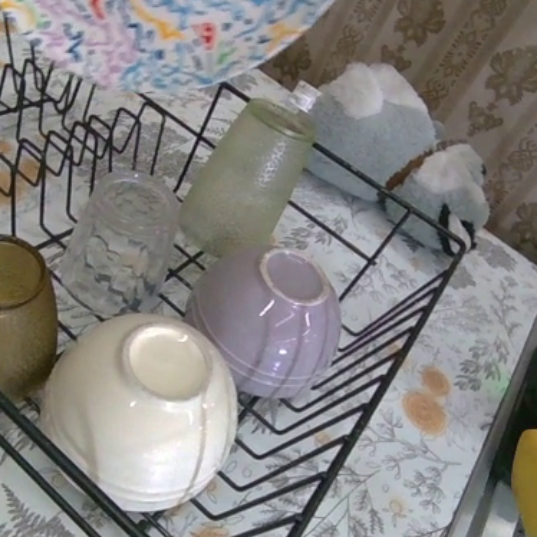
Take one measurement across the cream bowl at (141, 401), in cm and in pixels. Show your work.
Real span ≈ 10.4 cm
Edges: (78, 340), (215, 473)
Apparent span = sqrt((215 - 78)^2 + (473 - 340)^2) = 191 px
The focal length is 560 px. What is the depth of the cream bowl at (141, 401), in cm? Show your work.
Distance = focal length * real span / apparent span = 560 * 10.4 / 191 = 30.5 cm
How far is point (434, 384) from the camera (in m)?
0.484
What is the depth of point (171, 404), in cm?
28.0
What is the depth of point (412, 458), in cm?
41.9
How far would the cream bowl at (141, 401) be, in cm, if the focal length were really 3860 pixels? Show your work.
Distance = focal length * real span / apparent span = 3860 * 10.4 / 191 = 210.2 cm
